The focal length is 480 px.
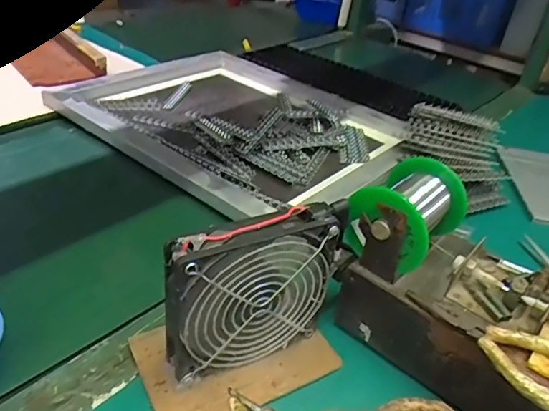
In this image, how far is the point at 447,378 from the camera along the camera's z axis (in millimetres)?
356

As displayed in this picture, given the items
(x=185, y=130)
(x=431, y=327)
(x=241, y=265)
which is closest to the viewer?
(x=241, y=265)

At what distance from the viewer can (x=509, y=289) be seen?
352 millimetres

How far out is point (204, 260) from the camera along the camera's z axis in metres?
0.296

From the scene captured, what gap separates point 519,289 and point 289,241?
6.78 inches

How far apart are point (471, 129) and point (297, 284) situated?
0.409 m

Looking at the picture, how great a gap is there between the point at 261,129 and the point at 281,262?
370 millimetres

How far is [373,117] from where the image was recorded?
29.82 inches

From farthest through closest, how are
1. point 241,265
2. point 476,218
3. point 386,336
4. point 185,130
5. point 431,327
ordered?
point 185,130 > point 476,218 > point 386,336 > point 431,327 > point 241,265

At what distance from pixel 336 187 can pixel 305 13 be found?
0.843 m

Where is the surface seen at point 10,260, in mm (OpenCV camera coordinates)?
(-352, 73, 645)

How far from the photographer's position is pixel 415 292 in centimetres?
35.7

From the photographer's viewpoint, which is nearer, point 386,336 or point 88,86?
point 386,336

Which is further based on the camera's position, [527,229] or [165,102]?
[165,102]

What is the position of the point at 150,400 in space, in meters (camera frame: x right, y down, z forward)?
(-0.088, 0.138, 0.341)

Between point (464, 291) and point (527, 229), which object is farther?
point (527, 229)

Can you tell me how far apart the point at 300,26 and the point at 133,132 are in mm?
789

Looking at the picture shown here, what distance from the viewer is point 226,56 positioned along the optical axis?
917mm

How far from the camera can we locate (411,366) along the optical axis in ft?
1.245

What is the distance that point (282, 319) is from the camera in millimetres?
362

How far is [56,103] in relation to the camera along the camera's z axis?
695mm

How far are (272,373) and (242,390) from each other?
2.7 centimetres

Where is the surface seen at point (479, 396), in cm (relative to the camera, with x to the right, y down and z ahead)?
(14.5, 13.5, 34.2)
